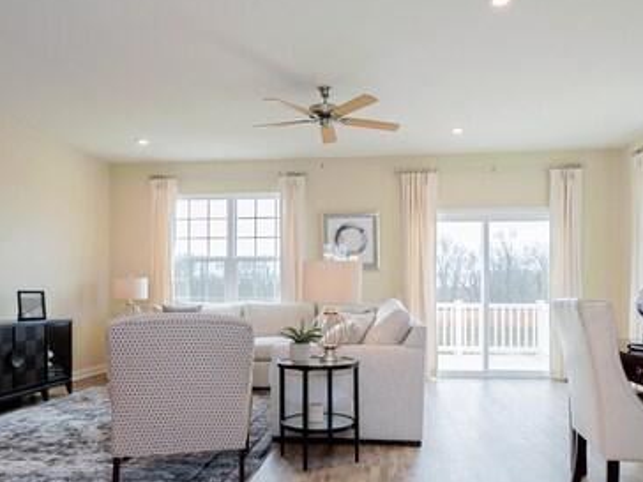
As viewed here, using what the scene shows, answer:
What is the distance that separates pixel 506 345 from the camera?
588 cm

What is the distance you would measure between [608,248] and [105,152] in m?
5.97

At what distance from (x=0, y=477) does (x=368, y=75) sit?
136 inches

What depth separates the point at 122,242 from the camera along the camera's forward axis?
6.94m

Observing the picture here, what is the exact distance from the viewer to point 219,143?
5964 millimetres

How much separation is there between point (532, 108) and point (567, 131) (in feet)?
2.94

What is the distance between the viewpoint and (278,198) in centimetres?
665

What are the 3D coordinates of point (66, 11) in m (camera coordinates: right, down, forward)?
(-1.44, -1.31, 3.28)

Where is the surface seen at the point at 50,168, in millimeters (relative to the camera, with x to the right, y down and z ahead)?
(-2826, -738, 5924)

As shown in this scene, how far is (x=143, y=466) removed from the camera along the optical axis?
302cm

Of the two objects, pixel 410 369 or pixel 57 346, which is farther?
pixel 57 346

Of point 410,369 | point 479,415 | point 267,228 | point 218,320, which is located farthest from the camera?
point 267,228

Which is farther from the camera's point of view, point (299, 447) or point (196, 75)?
point (196, 75)

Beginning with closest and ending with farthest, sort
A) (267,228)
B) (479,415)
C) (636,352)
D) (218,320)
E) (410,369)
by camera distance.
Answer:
(636,352) → (218,320) → (410,369) → (479,415) → (267,228)

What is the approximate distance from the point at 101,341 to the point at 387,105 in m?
4.58

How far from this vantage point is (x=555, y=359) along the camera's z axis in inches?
220

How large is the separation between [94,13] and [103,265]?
4152mm

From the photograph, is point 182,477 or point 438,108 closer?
point 182,477

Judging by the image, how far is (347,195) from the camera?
637 cm

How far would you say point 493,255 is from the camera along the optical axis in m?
5.98

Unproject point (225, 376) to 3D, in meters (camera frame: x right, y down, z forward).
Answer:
(-0.48, 0.70, 2.66)

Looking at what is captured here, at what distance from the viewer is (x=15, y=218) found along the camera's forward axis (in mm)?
5399

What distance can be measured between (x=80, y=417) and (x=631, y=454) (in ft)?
13.1
